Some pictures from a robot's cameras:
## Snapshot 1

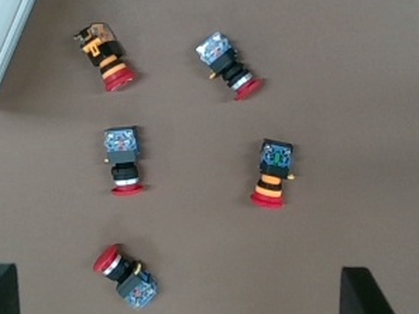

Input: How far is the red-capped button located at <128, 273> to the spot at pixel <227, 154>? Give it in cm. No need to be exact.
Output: 19
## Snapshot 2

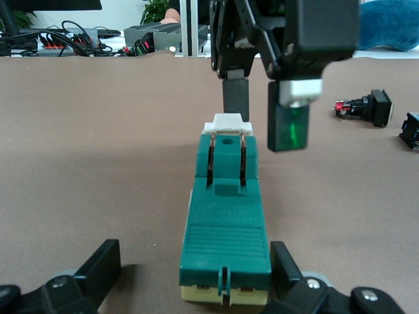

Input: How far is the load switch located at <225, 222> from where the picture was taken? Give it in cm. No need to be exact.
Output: 14
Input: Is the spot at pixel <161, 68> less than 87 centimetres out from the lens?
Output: yes
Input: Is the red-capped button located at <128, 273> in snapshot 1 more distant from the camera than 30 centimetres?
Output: yes
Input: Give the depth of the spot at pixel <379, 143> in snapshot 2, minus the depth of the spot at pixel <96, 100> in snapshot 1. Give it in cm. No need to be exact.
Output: -37
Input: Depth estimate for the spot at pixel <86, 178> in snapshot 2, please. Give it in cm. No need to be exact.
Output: 22
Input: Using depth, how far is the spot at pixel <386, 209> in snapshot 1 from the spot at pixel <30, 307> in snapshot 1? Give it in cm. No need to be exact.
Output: 46
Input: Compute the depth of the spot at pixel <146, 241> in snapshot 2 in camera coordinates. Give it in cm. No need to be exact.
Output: 17
